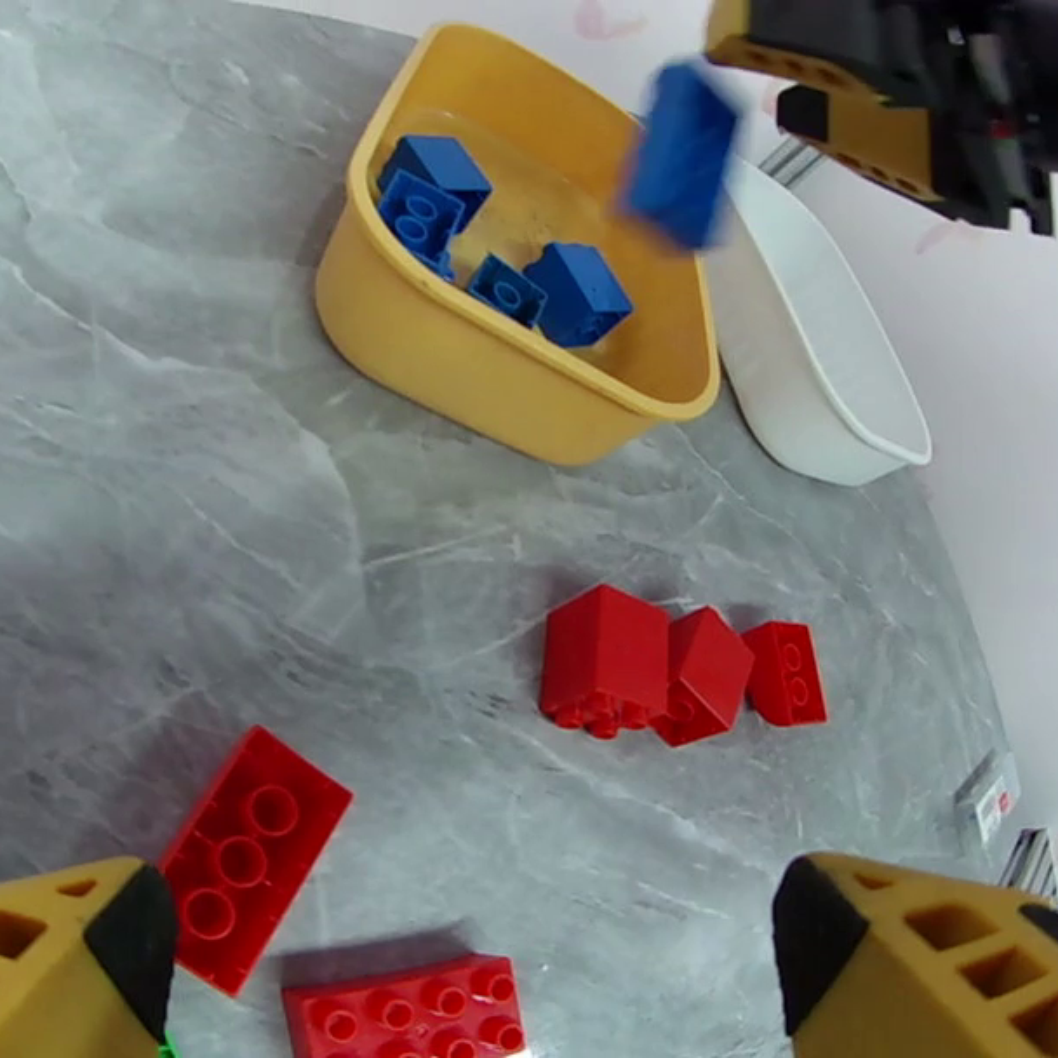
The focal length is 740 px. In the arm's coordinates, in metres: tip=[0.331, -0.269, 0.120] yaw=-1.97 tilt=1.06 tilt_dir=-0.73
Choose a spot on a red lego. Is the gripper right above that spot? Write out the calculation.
Red lego: pixel (241, 857)
Spot straight below the gripper: (292, 896)
Error right in the picture ~ -0.012 m
Error up in the picture ~ 0.009 m
Picture right, in the arm's axes = (cos(yaw), sin(yaw)) = (cos(-1.97), sin(-1.97)) = (-0.389, -0.921)
Picture up, in the arm's axes = (-sin(yaw), cos(yaw)) = (0.921, -0.389)
Move = error right * picture right + error up * picture up = -0.012 * (-0.389, -0.921) + 0.009 * (0.921, -0.389) = (0.013, 0.008) m
Target = tip + move = (0.331, -0.269) + (0.013, 0.008) = (0.344, -0.261) m
Distance to move = sqrt(0.013**2 + 0.008**2) = 0.015 m
Lined up (within 0.02 m)? 0.015 < 0.02, so yes
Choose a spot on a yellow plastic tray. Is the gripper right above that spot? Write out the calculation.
Yellow plastic tray: pixel (550, 141)
Spot straight below the gripper: (292, 896)
Error right in the picture ~ 0.097 m
Error up in the picture ~ 0.388 m
Picture right, in the arm's axes = (cos(yaw), sin(yaw)) = (cos(-1.97), sin(-1.97)) = (-0.389, -0.921)
Picture up, in the arm's axes = (-sin(yaw), cos(yaw)) = (0.921, -0.389)
Move = error right * picture right + error up * picture up = 0.097 * (-0.389, -0.921) + 0.388 * (0.921, -0.389) = (0.320, -0.240) m
Target = tip + move = (0.331, -0.269) + (0.320, -0.240) = (0.651, -0.509) m
Distance to move = sqrt(0.320**2 + (-0.240)**2) = 0.400 m
Lined up (within 0.02 m)? 0.400 >= 0.02, so no
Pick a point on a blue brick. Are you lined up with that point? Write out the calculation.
Blue brick: pixel (589, 303)
Spot straight below the gripper: (292, 896)
Error right in the picture ~ 0.099 m
Error up in the picture ~ 0.237 m
Picture right, in the arm's axes = (cos(yaw), sin(yaw)) = (cos(-1.97), sin(-1.97)) = (-0.389, -0.921)
Picture up, in the arm's axes = (-sin(yaw), cos(yaw)) = (0.921, -0.389)
Move = error right * picture right + error up * picture up = 0.099 * (-0.389, -0.921) + 0.237 * (0.921, -0.389) = (0.180, -0.183) m
Target = tip + move = (0.331, -0.269) + (0.180, -0.183) = (0.511, -0.452) m
Distance to move = sqrt(0.180**2 + (-0.183)**2) = 0.257 m
Lined up (within 0.02 m)? 0.257 >= 0.02, so no
